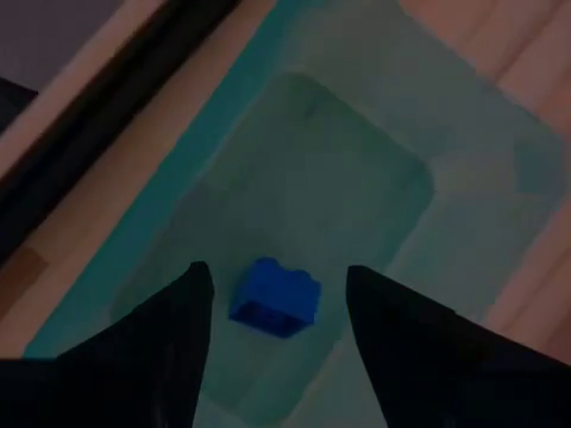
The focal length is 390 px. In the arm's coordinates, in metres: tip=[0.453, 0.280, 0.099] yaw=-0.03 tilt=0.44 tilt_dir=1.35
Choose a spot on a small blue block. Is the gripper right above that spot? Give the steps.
Small blue block: pixel (275, 303)
Going straight down, the gripper lands at: (263, 273)
Gap right in the picture ≈ 0.004 m
Gap up in the picture ≈ -0.012 m
Picture right, in the arm's axes = (cos(yaw), sin(yaw)) = (cos(-0.03), sin(-0.03)) = (1.000, -0.030)
Picture up, in the arm's axes = (-sin(yaw), cos(yaw)) = (0.030, 1.000)
Move = gap right × picture right + gap up × picture up = 0.004 × (1.000, -0.030) + (-0.012) × (0.030, 1.000) = (0.004, -0.012) m
Goal = tip + move = (0.453, 0.280) + (0.004, -0.012) = (0.457, 0.268) m
Length of the move = √(0.004² + (-0.012)²) = 0.013 m
Lined up (within 0.02 m)? 0.013 < 0.02, so yes
